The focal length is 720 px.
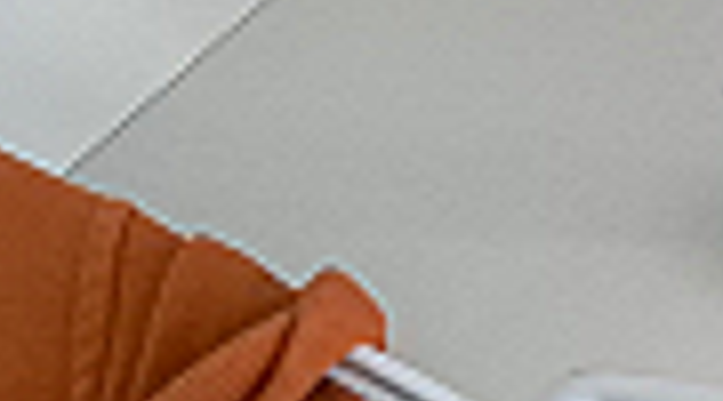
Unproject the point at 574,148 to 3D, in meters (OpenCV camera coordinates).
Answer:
(0.074, -0.018, 0.247)

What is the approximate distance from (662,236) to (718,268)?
0.020 m

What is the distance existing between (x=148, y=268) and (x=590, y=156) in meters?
0.149

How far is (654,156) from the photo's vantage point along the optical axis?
235mm

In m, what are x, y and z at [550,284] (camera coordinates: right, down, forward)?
(0.061, 0.027, 0.229)

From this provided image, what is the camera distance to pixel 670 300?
0.697 feet

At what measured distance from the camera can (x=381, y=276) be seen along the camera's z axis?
0.252m

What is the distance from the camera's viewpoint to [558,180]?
244 millimetres

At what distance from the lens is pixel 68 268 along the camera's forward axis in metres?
0.185

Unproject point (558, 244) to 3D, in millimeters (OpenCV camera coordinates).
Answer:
(65, 15, 234)

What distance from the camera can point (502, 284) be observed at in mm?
235

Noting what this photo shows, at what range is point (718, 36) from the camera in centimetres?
24.5

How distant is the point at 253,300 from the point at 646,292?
124mm

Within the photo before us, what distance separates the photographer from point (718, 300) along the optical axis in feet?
0.677

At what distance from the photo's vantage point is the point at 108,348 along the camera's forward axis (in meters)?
0.169

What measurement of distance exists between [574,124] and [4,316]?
18.6 centimetres
